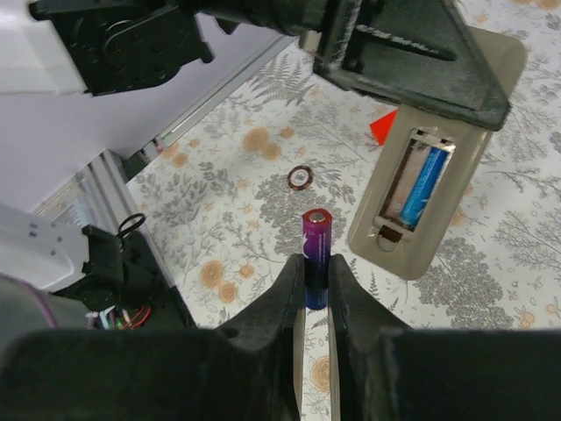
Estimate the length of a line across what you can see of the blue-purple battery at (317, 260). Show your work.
True size ≈ 4.0 cm
Opposite edges: (317, 209), (317, 309)
Size in the image = 309 - 209 = 100 px
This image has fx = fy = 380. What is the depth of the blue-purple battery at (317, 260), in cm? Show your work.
Distance from the camera = focal length · true size / size in the image = 380 · 4.0 / 100 = 15.2 cm
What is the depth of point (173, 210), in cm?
60.7
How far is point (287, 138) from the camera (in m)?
0.59
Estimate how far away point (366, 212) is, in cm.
21.1
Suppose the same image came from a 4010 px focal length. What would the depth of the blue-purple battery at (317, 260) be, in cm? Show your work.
Distance from the camera = focal length · true size / size in the image = 4010 · 4.0 / 100 = 160.4 cm
